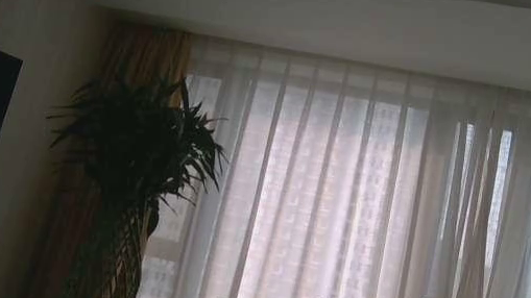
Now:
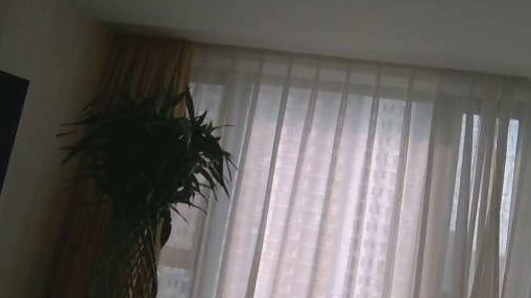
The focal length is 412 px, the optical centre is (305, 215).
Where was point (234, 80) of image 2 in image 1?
[231, 75]
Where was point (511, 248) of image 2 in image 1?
[497, 258]
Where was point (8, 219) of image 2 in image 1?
out of view
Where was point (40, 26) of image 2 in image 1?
[37, 7]
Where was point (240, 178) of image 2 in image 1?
[232, 174]
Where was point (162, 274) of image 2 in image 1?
[147, 265]
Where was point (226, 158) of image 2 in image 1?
[219, 152]
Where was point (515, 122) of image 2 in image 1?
[508, 134]
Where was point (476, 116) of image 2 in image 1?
[470, 125]
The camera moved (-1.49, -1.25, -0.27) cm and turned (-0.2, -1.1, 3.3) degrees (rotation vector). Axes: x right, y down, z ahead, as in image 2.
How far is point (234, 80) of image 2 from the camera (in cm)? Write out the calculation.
Match in image 1: (231, 75)
Lens distortion: small
Without the rotation = (231, 75) rotated by (0.2, 1.1, -3.3) degrees = (231, 78)
Shift in x = 231 - 234 = -3 px, too small to triangulate
Depth ≈ 263.0 cm
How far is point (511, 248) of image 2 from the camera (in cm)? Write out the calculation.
Match in image 1: (497, 258)
Lens distortion: small
Without the rotation = (497, 258) rotated by (0.2, 1.1, -3.3) degrees = (509, 245)
Shift in y = 245 - 248 = -3 px, too small to triangulate
Depth ≈ 234.3 cm
